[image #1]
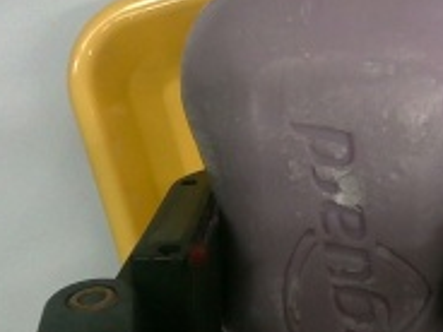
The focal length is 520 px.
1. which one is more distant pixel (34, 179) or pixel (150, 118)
Pixel (34, 179)
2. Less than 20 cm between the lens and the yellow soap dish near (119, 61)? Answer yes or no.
Yes
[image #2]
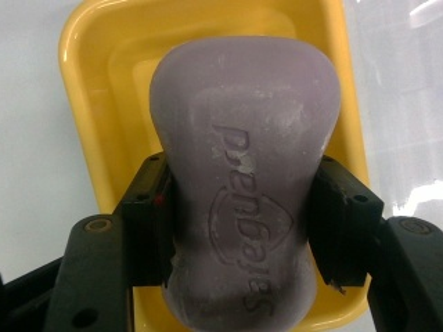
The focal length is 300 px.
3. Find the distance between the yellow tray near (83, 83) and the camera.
Approximately 9.4 cm
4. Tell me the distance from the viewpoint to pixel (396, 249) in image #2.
Approximately 6.5 cm
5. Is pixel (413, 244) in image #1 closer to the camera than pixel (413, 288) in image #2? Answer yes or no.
No
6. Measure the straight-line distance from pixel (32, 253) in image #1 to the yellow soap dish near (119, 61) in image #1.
Approximately 7.4 cm
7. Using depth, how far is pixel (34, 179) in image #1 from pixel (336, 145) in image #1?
Approximately 12.6 cm
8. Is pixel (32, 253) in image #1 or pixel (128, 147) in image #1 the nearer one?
Pixel (128, 147) in image #1
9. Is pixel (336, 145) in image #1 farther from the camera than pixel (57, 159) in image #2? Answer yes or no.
No
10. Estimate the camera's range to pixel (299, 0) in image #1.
Approximately 7.8 cm
